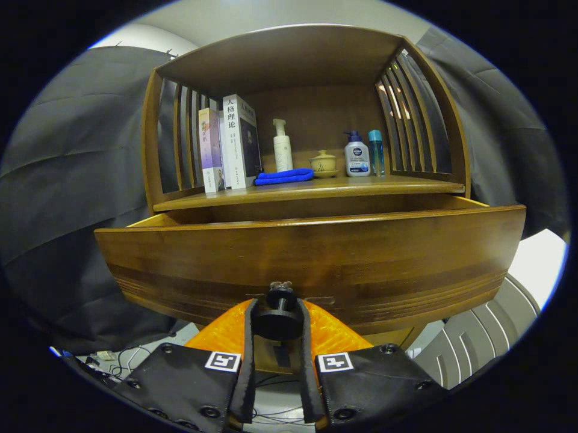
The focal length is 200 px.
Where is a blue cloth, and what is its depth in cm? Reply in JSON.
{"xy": [300, 175], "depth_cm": 44.6}
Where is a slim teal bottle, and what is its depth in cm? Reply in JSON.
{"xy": [376, 137], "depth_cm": 42.5}
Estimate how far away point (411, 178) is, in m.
0.330
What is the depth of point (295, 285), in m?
0.145
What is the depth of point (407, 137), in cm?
35.9
